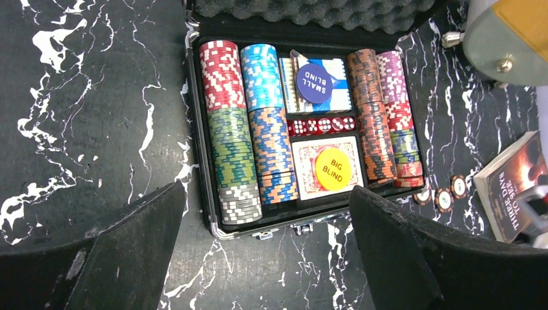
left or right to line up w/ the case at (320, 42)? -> right
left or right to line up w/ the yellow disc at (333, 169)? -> right
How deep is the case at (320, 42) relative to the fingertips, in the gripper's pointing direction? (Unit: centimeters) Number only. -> 23.5
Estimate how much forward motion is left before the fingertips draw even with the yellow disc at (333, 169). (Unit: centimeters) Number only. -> 11.1
